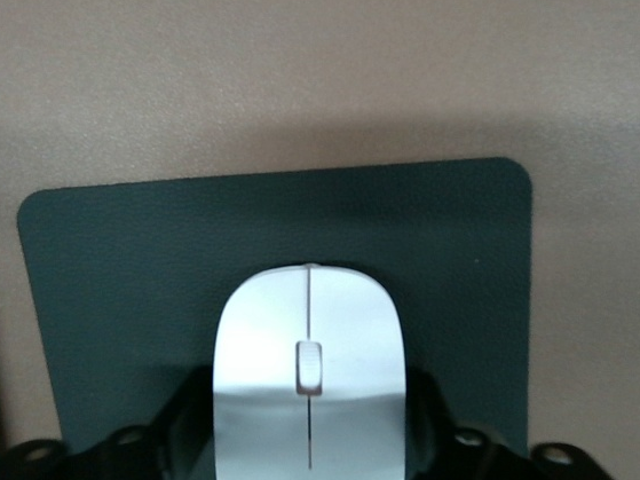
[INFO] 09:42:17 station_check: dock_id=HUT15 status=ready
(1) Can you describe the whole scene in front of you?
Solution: I'm looking at a plain beige surface with a dark green, round-cornered mat on it. A white computer mouse with a scroll wheel is on the mat, partly cut off by the bottom of the view. The black fingers of my gripper are on either side of the mouse.
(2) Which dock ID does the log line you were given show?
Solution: HUT15
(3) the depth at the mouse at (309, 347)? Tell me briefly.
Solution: Maybe 0.133 m.
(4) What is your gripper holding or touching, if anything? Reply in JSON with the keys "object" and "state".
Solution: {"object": "white computer mouse", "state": "between the fingers; contact not clear from this view"}
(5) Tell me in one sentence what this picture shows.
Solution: A white computer mouse sits on a dark green mat on a beige surface, with black gripper parts at the bottom edge.
